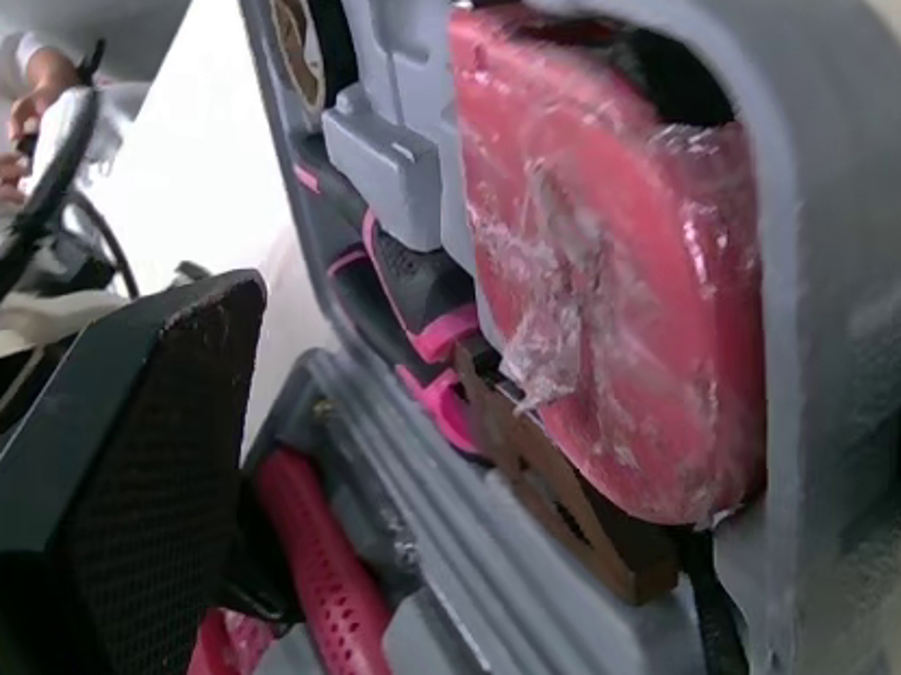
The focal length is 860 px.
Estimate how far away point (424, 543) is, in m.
0.199
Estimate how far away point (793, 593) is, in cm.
7.8
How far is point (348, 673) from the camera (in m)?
0.202
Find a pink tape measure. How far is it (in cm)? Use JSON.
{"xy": [617, 270], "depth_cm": 7.8}
